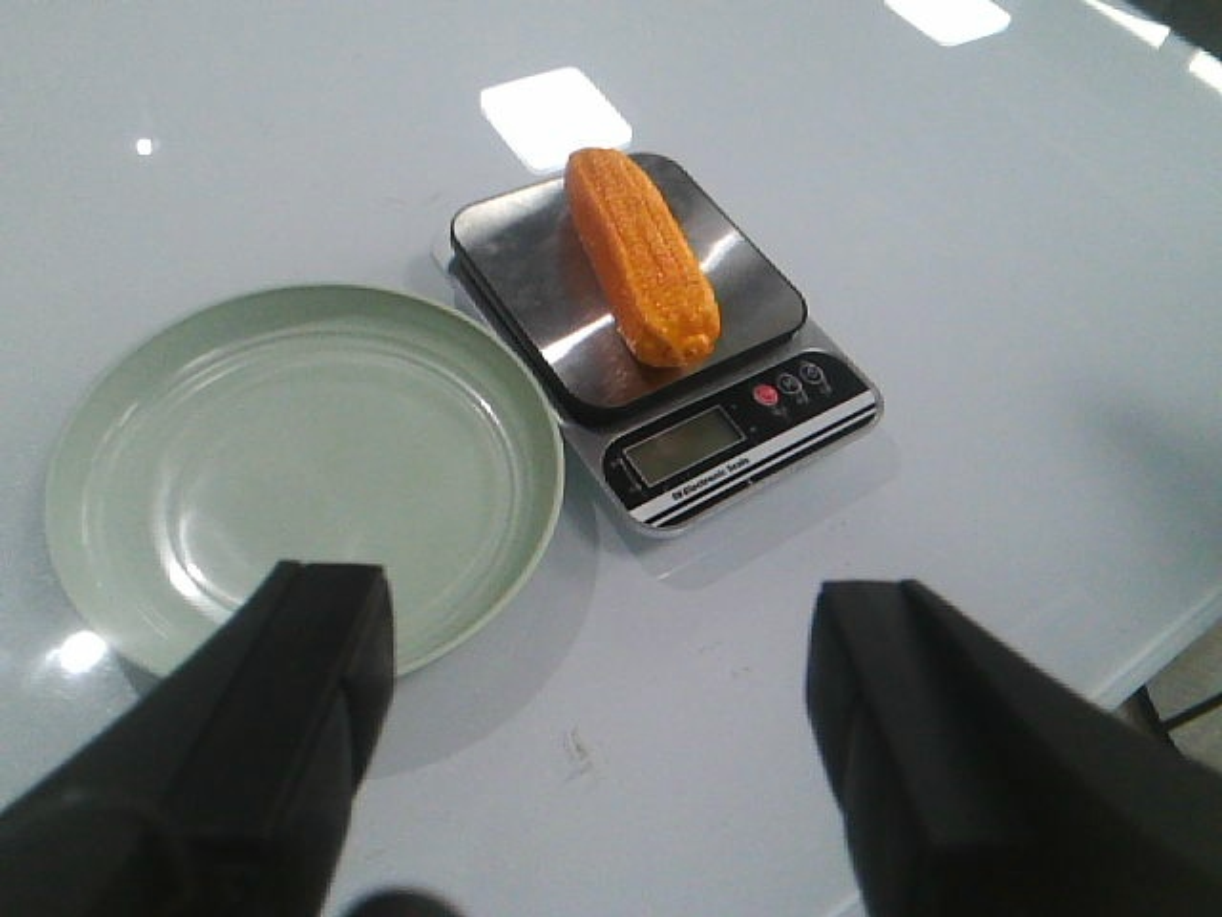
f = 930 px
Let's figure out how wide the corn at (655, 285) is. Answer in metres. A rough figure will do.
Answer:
Approximately 0.04 metres.
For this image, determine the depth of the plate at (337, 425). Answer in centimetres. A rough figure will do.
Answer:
About 42 centimetres from the camera.
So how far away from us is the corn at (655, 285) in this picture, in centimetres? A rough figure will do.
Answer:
40 centimetres.
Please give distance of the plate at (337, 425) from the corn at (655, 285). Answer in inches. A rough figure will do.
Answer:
Approximately 6 inches.
